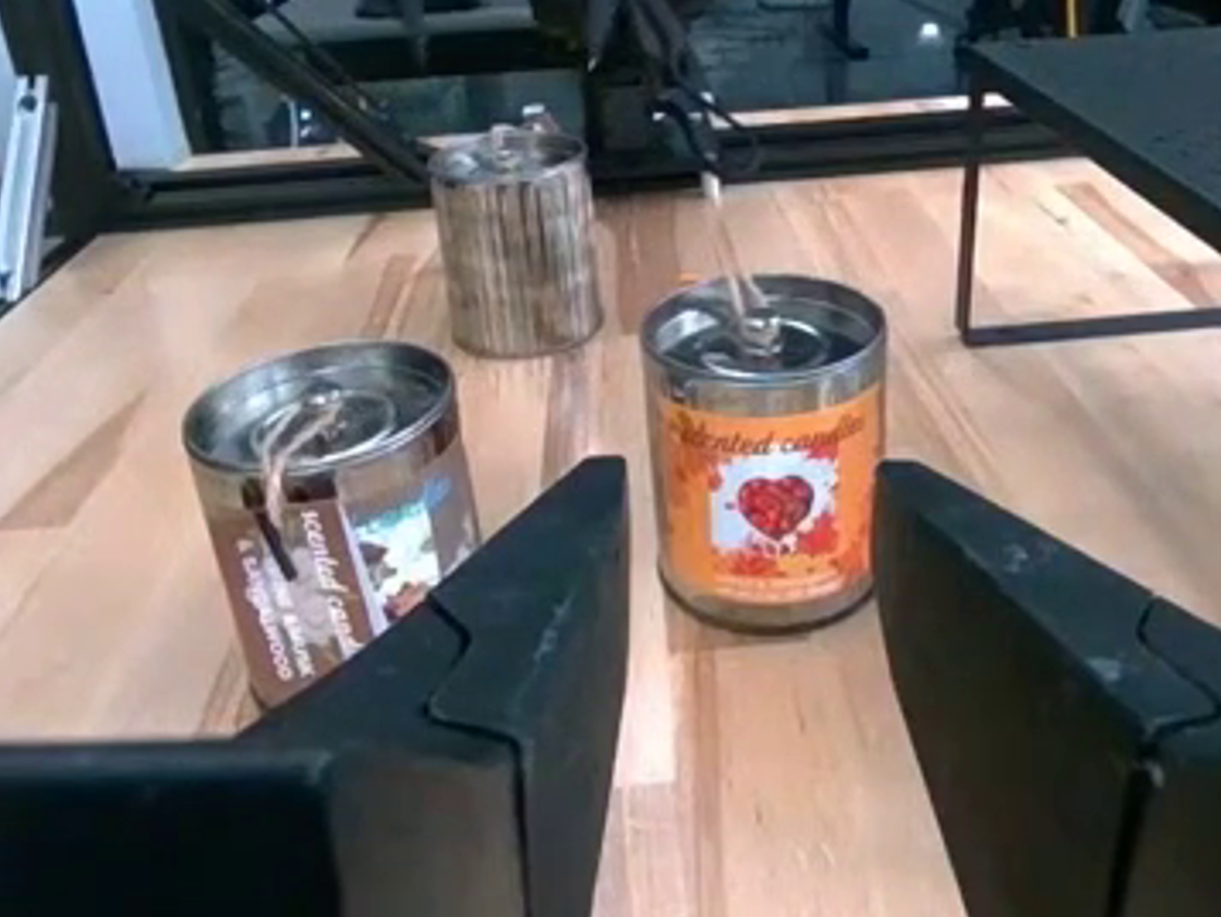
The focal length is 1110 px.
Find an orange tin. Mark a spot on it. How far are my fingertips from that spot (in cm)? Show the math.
Where the fingertips would meet: pixel (755, 502), depth ≈ 10.9 cm
Orange tin: pixel (764, 453), depth ≈ 32.5 cm
Ahead = object depth - fingertip depth = 32.5 - 10.9 = 21.6 cm
Right of the fingertips ≈ 2.3 cm
Down from the fingertips ≈ 2.2 cm
Straight-line distance = √(ahead² + right² + down²) = √(21.6² + 2.3² + 2.2²) = 21.8 cm
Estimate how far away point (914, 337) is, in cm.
54.3
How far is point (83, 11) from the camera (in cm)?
79.5
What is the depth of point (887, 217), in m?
0.71
